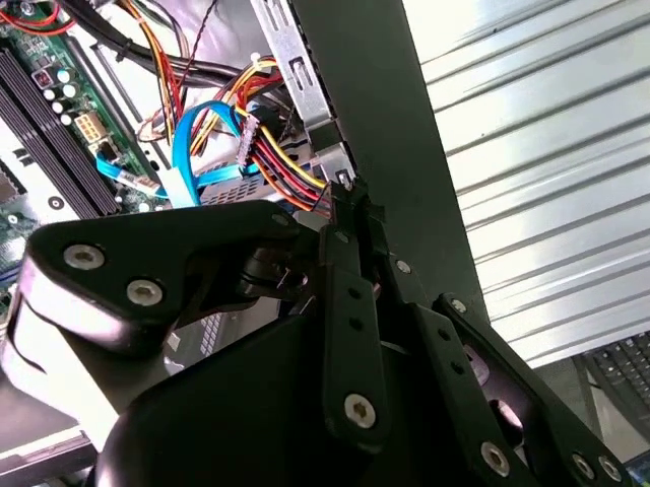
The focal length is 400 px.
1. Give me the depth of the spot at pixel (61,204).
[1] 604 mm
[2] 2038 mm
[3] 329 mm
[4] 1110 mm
3
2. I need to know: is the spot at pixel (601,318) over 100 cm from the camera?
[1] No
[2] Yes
1
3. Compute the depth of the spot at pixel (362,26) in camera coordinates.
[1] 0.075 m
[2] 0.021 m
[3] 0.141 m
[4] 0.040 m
3
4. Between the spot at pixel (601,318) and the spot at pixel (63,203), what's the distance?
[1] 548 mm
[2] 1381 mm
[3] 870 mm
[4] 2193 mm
1
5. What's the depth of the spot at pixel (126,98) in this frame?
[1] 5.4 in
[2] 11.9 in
2
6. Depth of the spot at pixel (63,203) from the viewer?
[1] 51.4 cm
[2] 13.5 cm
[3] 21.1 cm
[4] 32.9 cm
4
